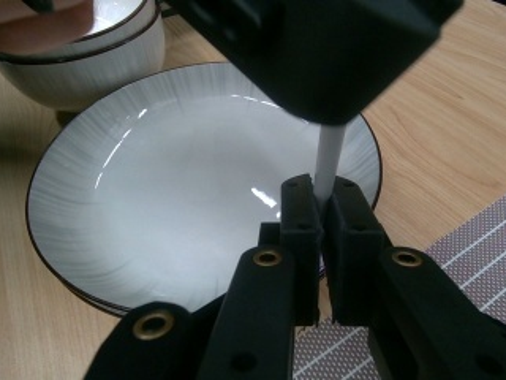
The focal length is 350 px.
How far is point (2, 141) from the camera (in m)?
0.250
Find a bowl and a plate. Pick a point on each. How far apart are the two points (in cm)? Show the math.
Bowl: at (65, 83), depth ~ 21.1 cm
Plate: at (165, 167), depth ~ 21.4 cm
Gap across the image ~ 8.0 cm
Depth gap = 21.4 - 21.1 = 0.3 cm
Total distance = sqrt(gap across the image**2 + depth gap**2) = sqrt(8.0**2 + 0.3**2) = 8.0 cm
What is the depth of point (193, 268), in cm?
17.2
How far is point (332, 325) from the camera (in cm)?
16.1
